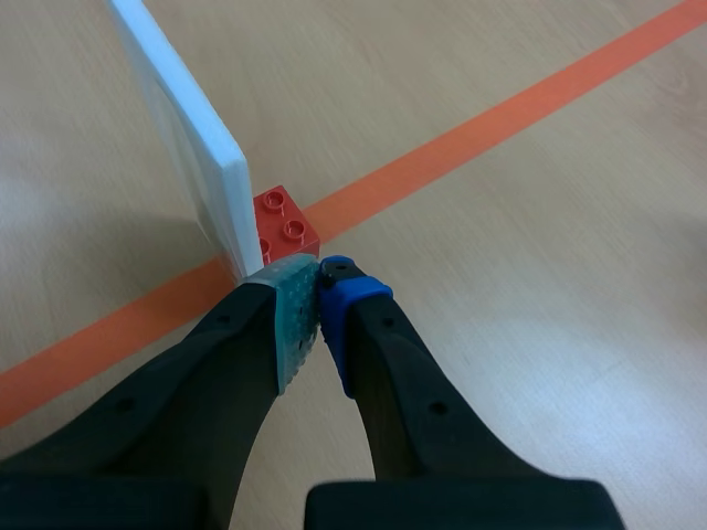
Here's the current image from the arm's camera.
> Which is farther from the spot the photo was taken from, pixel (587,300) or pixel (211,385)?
Pixel (587,300).
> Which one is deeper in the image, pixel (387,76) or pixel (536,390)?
Pixel (387,76).
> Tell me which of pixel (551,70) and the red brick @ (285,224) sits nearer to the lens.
The red brick @ (285,224).
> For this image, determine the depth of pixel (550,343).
Approximately 190 millimeters.
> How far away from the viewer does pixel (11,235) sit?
Approximately 191 millimeters.
